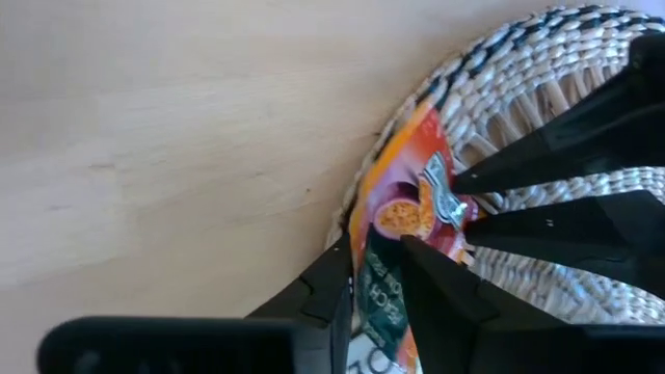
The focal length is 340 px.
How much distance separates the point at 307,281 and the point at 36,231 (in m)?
0.07

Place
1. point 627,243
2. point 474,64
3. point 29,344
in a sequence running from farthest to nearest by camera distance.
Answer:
1. point 474,64
2. point 627,243
3. point 29,344

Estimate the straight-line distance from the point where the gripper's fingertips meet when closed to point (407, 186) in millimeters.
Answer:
25

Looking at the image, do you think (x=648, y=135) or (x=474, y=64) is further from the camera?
(x=474, y=64)

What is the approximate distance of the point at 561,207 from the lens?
13.7 centimetres

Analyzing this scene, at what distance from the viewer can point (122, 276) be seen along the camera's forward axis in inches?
3.72

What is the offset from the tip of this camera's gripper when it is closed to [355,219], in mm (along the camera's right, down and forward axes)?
(-3, -9, 1)

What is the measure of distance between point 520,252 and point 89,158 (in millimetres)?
149

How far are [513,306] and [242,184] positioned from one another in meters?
0.08

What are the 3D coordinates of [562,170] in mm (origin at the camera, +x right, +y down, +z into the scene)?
(75, -6, 111)

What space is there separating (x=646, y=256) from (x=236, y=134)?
0.455 feet

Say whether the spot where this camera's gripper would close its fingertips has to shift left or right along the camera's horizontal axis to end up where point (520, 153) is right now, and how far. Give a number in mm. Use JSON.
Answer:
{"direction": "right", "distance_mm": 56}

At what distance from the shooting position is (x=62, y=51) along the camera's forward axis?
0.293ft

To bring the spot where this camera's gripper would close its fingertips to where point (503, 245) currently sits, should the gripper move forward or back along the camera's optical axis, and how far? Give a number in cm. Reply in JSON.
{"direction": "forward", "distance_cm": 2.4}

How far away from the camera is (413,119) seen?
11.8 centimetres

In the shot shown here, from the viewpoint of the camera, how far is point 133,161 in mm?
96

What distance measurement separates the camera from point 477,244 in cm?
13.8

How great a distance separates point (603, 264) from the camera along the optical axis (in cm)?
11.5

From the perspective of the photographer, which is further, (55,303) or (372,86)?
(372,86)

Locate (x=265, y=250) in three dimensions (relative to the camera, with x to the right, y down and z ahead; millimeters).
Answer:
(-23, 20, 111)

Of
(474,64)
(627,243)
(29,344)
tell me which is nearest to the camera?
(29,344)

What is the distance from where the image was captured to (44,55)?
8.8cm

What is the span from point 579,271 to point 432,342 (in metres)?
0.14

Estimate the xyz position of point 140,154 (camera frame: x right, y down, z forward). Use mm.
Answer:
(-56, -10, 96)

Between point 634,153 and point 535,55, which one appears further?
point 535,55

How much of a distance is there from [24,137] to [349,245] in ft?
0.29

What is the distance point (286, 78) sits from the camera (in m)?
0.11
